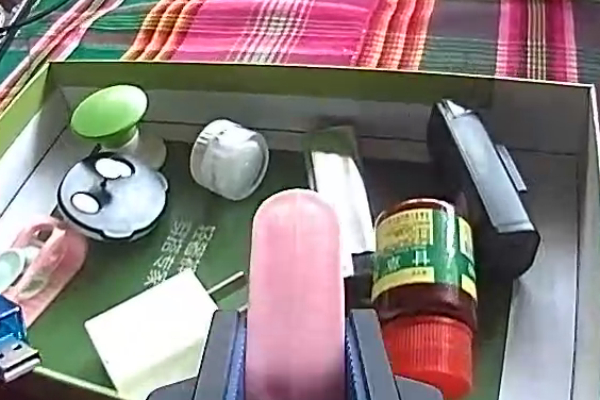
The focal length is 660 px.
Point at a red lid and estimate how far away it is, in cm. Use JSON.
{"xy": [429, 348], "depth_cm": 16.9}
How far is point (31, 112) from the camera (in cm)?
28.8
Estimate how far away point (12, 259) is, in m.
0.223
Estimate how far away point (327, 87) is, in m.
0.258
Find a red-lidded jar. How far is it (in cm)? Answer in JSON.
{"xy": [423, 243], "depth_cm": 18.7}
